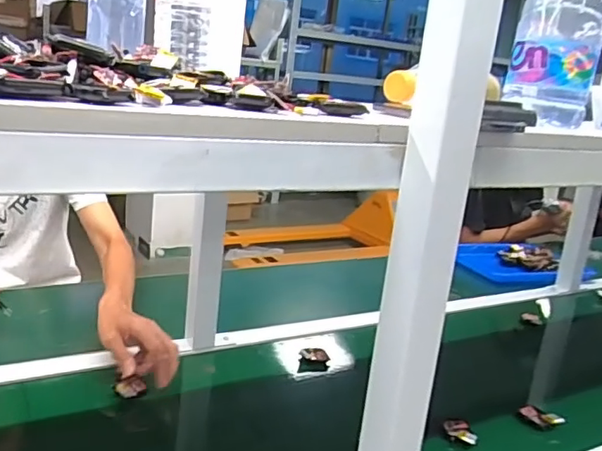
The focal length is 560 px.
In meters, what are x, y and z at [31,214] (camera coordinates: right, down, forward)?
(-0.541, -0.021, 1.065)

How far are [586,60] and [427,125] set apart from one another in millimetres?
323

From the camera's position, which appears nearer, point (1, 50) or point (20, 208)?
point (1, 50)

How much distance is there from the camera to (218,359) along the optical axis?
36.00 inches

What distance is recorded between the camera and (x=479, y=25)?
427mm

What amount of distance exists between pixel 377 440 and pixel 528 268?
3.377ft

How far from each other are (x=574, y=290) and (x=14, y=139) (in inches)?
50.58

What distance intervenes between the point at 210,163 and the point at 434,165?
181 millimetres

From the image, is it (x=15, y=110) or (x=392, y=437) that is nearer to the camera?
(x=15, y=110)

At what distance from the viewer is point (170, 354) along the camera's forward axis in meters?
0.766

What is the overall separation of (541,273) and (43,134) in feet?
4.224

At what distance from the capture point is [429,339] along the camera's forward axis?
1.634 ft

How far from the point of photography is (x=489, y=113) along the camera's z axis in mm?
662

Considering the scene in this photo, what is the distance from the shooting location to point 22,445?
1076mm

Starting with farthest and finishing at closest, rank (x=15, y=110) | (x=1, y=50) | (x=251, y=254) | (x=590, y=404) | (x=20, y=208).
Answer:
(x=251, y=254) > (x=20, y=208) > (x=590, y=404) > (x=1, y=50) > (x=15, y=110)

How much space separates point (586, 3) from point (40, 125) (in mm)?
647

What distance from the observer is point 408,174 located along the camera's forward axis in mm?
474

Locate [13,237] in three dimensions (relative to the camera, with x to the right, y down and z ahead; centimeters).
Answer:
(-57.9, 2.4, 106.6)

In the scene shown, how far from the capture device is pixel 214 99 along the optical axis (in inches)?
17.89

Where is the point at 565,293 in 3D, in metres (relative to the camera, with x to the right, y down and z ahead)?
(0.581, 0.148, 1.311)

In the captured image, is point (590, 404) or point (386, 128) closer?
point (386, 128)

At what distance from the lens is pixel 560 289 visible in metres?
1.313

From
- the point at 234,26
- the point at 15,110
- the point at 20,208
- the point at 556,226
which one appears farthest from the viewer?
the point at 556,226
